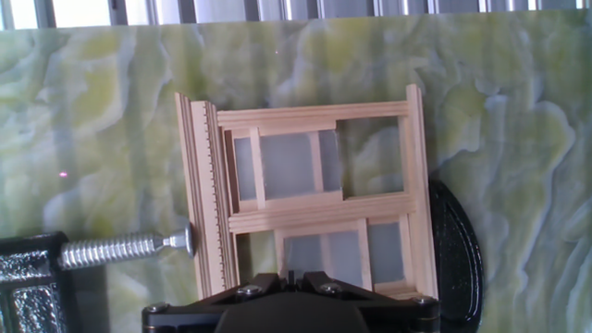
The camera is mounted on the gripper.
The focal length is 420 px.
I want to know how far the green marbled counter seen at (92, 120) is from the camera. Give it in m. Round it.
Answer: Maybe 0.25 meters.
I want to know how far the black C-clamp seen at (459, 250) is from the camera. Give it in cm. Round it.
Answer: The camera is 28 centimeters from the black C-clamp seen at (459, 250).
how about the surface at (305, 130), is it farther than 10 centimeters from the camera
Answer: yep
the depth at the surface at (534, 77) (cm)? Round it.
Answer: 30 centimeters.
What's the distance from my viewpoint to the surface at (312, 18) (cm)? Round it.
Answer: Somewhere near 27 centimeters.
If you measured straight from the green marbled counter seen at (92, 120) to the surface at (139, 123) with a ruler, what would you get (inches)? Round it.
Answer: Best guess: 1 inch.
